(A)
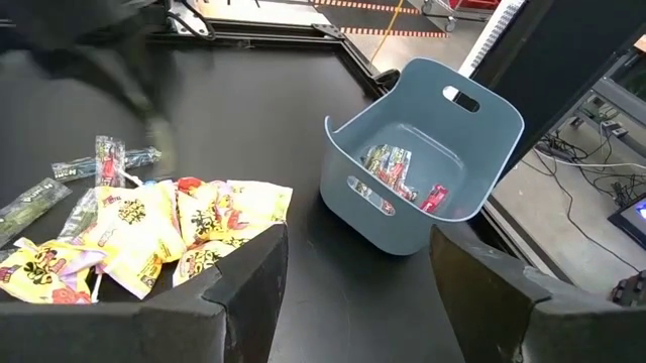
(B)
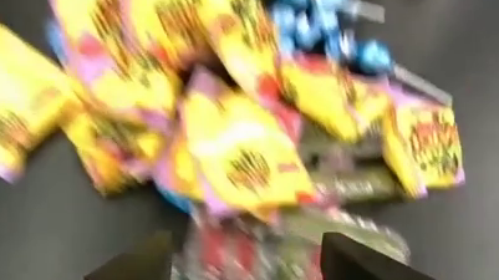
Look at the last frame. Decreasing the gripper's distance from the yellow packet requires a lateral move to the right.
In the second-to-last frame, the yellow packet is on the left.
